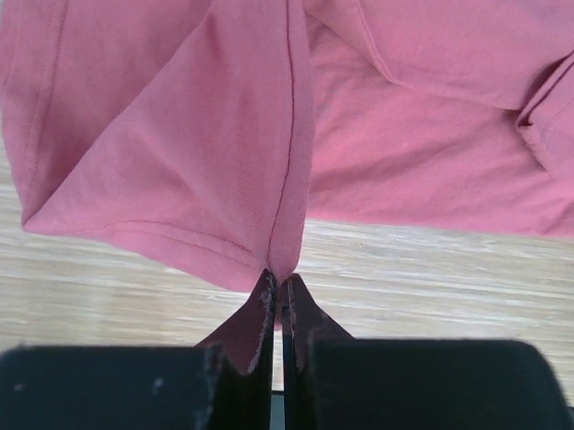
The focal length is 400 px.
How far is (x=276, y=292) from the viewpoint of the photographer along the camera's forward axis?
0.120m

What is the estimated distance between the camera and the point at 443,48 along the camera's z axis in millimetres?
223

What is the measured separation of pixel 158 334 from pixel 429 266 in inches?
8.51

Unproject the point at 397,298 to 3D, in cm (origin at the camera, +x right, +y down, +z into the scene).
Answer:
(8.7, 6.6, 31.1)

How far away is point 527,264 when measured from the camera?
30.3 centimetres

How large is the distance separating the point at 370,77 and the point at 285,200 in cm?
11.5

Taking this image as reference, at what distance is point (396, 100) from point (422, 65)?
0.077ft

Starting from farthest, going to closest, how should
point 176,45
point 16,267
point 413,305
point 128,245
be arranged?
point 413,305 > point 16,267 > point 128,245 > point 176,45

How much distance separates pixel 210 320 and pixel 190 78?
0.188 m

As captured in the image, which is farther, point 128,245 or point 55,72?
point 128,245

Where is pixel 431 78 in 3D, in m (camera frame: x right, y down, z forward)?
(0.082, -0.078, 0.228)

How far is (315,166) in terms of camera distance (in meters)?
0.255

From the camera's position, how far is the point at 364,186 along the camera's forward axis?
25.8 cm

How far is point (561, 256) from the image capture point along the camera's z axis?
0.301 m

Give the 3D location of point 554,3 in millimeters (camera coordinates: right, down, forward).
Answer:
(142, -113, 214)

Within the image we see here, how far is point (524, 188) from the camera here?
0.870 feet

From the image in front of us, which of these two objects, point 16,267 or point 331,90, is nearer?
point 331,90

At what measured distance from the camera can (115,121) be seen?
20.2cm

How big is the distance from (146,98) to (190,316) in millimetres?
174

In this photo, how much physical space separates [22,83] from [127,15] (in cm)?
7.0

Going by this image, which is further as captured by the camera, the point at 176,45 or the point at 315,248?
the point at 315,248

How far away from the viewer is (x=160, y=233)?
9.39 inches

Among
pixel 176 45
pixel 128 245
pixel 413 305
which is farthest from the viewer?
pixel 413 305
